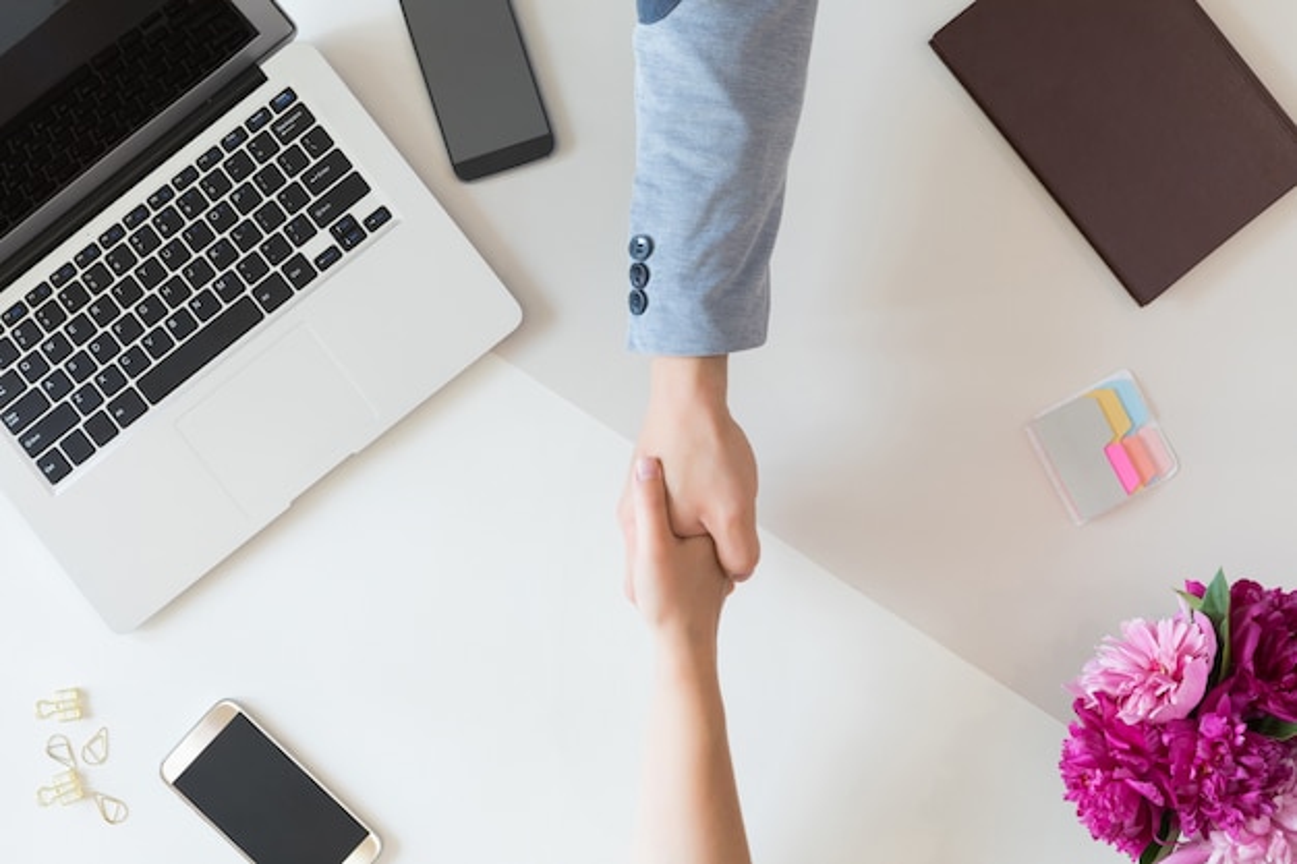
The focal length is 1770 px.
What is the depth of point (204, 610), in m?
1.126
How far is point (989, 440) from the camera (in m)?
1.136
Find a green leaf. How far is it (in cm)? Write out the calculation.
Position in the image: (1219, 622)
Endpoints: (1217, 570), (1219, 680)
Size in pixels = √((1219 - 1217)² + (680 - 570)²) = 110 px
Real size ≈ 6.5 cm
Distance from the camera = focal length × real size / size in pixels = 1770 × 6.5 / 110 = 104.6 cm
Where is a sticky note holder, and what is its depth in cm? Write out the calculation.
Position in the image: (1103, 446)
Endpoints: (1057, 490), (1146, 405)
Size in pixels = √((1146 - 1057)² + (490 - 405)²) = 123 px
Real size ≈ 7.9 cm
Distance from the camera = focal length × real size / size in pixels = 1770 × 7.9 / 123 = 113.7 cm
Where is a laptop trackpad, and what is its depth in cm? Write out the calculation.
Position in the image: (280, 423)
Endpoints: (214, 473), (344, 373)
Size in pixels = √((344 - 214)² + (473 - 373)²) = 164 px
Real size ≈ 10.3 cm
Distance from the camera = focal length × real size / size in pixels = 1770 × 10.3 / 164 = 111.2 cm
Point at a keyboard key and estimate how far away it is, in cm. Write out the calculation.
Position in the image: (199, 349)
Endpoints: (143, 394), (255, 305)
Size in pixels = √((255 - 143)² + (394 - 305)²) = 143 px
Real size ≈ 8.9 cm
Distance from the camera = focal length × real size / size in pixels = 1770 × 8.9 / 143 = 110.2 cm
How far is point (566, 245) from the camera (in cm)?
113.6
